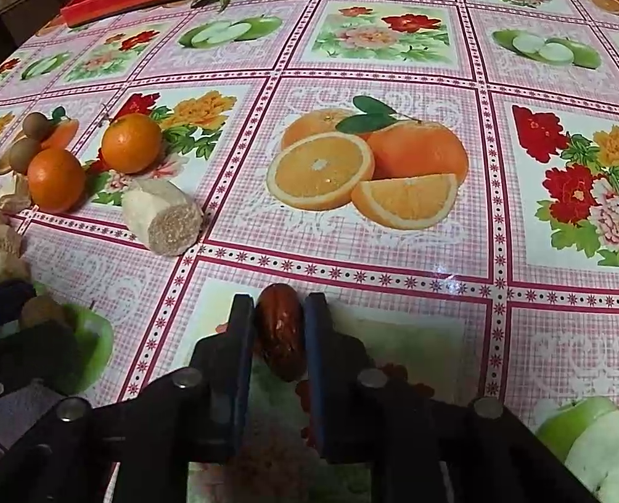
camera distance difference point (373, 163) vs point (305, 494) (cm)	6.4
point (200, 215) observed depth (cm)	14.9
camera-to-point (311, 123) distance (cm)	18.4
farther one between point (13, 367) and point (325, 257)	point (325, 257)
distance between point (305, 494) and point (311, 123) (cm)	16.2
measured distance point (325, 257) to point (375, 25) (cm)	18.5
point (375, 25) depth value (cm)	23.0
